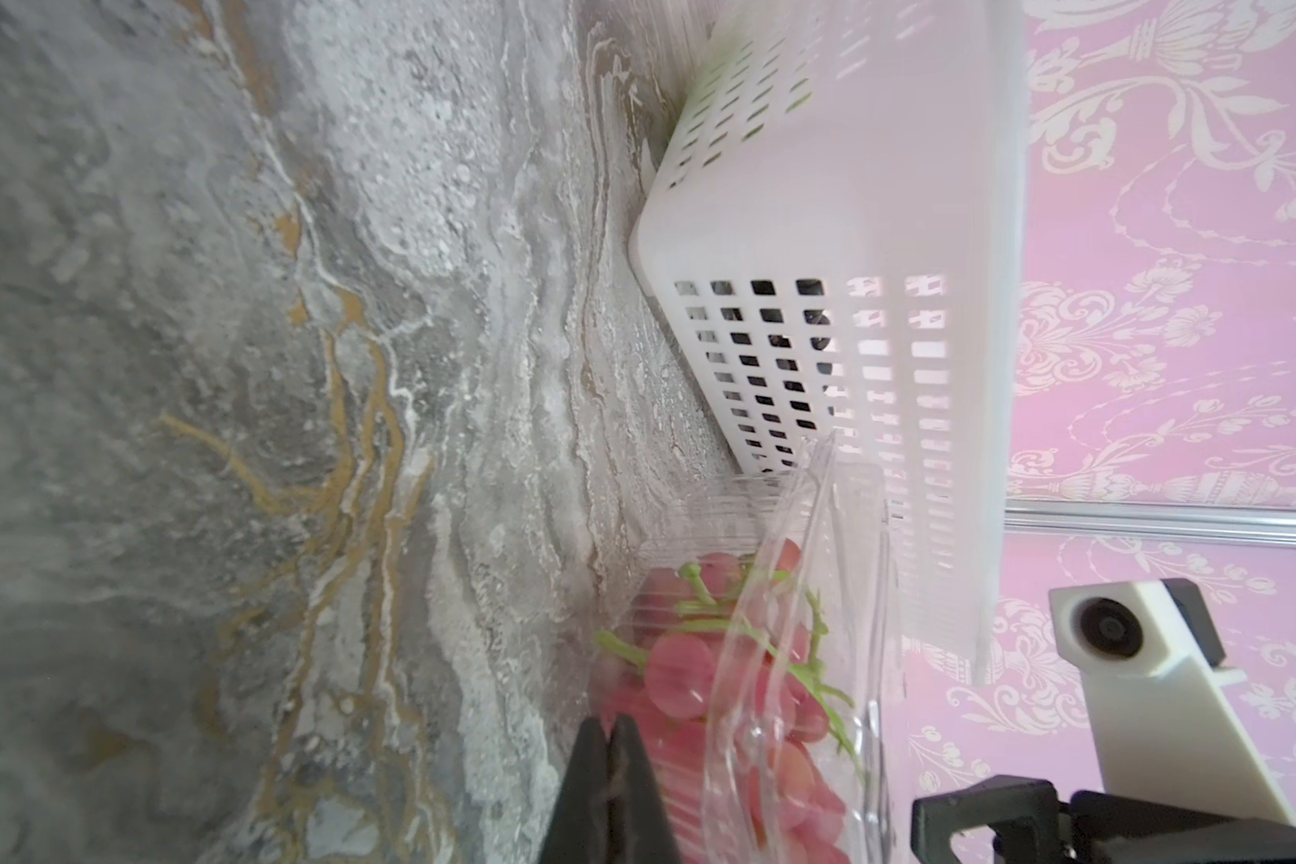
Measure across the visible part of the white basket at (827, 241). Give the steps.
True span: about 10.4 cm
Opposite edges: (657, 300), (1014, 320)
Span in pixels = sqrt((1014 - 657)^2 + (320 - 300)^2) = 358 px
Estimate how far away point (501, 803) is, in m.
0.128
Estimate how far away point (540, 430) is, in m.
0.144
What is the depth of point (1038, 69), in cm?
40.7
